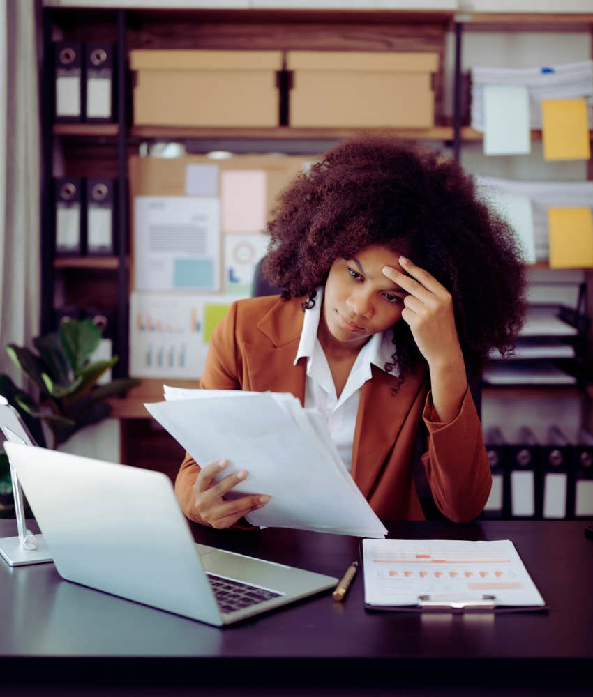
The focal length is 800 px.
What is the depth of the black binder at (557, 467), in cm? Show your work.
Edges: (554, 427), (557, 519)
Physical size: about 28.2 cm
Size in the image = sqrt((557 - 554)^2 + (519 - 427)^2) = 92 px
Distance = focal length * physical size / size in the image = 800 * 28.2 / 92 = 245.2 cm
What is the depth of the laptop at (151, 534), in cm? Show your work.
Edges: (18, 484), (337, 580)
Physical size: about 32.8 cm
Size in the image = sqrt((337 - 18)^2 + (580 - 484)^2) = 333 px
Distance = focal length * physical size / size in the image = 800 * 32.8 / 333 = 78.8 cm
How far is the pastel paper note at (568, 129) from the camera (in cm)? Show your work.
Edges: (565, 99), (565, 161)
Physical size: about 19.2 cm
Size in the image = 161 - 99 = 62 px
Distance = focal length * physical size / size in the image = 800 * 19.2 / 62 = 247.7 cm
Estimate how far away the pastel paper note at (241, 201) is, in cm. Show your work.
Edges: (243, 170), (243, 233)
Physical size: about 20.7 cm
Size in the image = 233 - 170 = 63 px
Distance = focal length * physical size / size in the image = 800 * 20.7 / 63 = 262.9 cm
